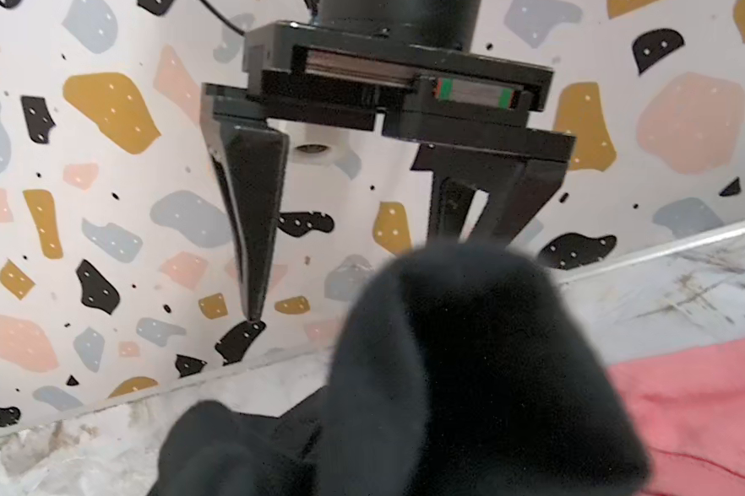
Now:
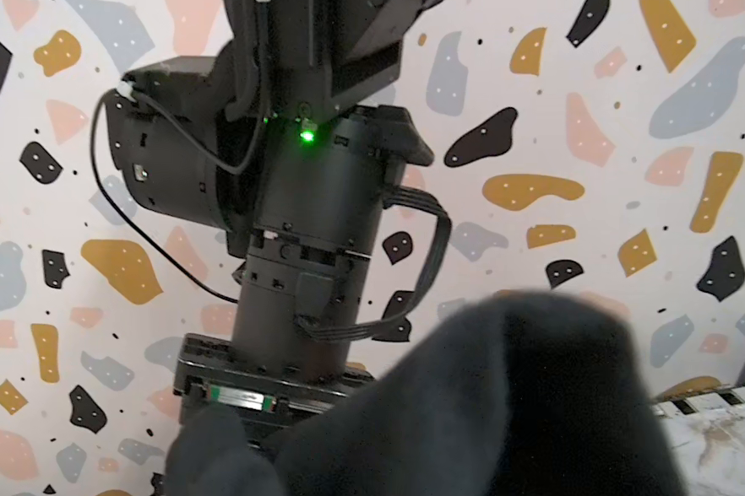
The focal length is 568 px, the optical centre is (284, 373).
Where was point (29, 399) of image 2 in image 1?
[36, 280]
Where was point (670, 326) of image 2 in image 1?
out of view
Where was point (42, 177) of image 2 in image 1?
[5, 0]
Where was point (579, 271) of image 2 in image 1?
[678, 43]
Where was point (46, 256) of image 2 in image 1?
[26, 103]
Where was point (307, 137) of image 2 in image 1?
out of view
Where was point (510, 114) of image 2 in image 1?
out of view
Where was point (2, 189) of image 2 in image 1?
out of view
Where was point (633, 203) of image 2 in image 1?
out of view
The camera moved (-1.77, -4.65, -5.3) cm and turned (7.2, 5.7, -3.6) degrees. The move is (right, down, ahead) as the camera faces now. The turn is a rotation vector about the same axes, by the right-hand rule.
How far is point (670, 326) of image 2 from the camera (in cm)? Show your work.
Same point in image 1: out of view, so can't triangulate
Depth by eye ≈ 41.2 cm
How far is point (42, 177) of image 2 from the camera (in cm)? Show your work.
Same point in image 1: (5, 0)
Lens distortion: small, but non-square pixels can throw off triangulation
Depth by eye ≈ 39.4 cm
